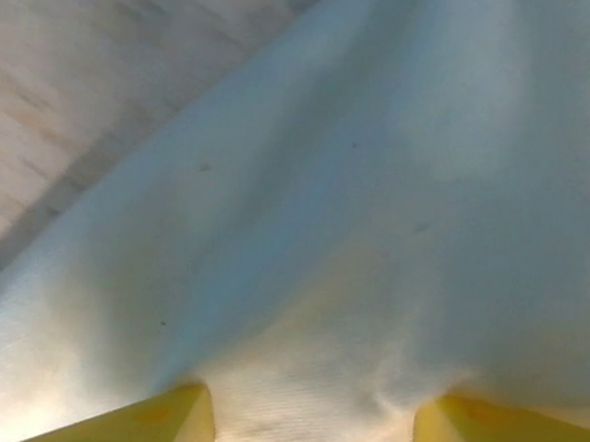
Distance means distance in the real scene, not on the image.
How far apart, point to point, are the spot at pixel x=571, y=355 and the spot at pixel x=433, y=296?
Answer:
Best guess: 2.5 centimetres.
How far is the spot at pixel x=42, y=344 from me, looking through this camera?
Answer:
It's roughly 10.0 centimetres from the lens.
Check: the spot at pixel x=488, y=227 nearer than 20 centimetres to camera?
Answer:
yes
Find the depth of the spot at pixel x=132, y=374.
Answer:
That's 9.8 centimetres.
